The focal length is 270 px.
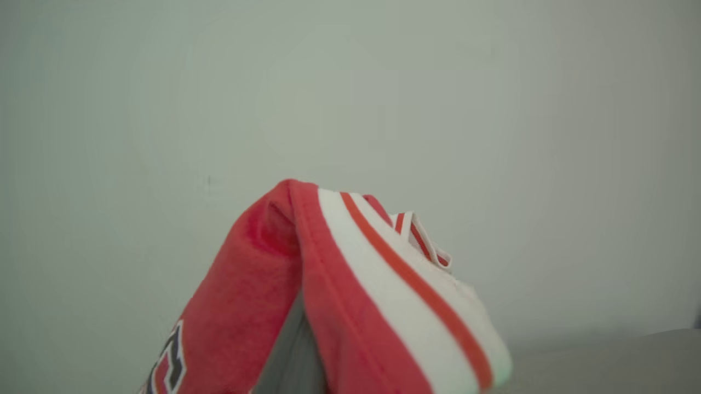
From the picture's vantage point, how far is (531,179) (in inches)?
18.41

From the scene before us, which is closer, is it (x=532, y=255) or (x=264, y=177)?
(x=264, y=177)

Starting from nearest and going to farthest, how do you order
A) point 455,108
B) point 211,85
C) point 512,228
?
1. point 211,85
2. point 455,108
3. point 512,228

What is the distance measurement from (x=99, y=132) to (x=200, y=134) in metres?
0.127

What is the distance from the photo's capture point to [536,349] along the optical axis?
562 millimetres

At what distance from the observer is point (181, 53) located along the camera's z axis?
1.109ft

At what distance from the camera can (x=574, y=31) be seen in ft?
1.386

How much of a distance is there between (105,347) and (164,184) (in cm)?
28.1

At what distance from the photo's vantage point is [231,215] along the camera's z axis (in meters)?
0.394

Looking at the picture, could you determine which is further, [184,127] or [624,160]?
[624,160]

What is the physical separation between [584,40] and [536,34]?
0.332 feet

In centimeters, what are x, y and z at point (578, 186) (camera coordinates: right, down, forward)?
(44.2, -6.2, 48.9)

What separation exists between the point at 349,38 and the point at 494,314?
1.818 ft

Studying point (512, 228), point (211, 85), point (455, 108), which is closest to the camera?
point (211, 85)

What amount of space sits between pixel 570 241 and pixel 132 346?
0.809 meters

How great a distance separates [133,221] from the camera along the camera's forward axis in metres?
0.371

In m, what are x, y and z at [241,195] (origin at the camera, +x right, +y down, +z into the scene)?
(-0.156, -0.035, 0.391)

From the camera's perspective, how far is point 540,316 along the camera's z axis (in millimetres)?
541

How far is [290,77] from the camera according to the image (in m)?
0.368

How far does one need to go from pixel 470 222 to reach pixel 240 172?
38.8 cm

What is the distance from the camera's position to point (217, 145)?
1.215ft

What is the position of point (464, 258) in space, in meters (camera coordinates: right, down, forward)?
(0.212, 0.072, 0.479)
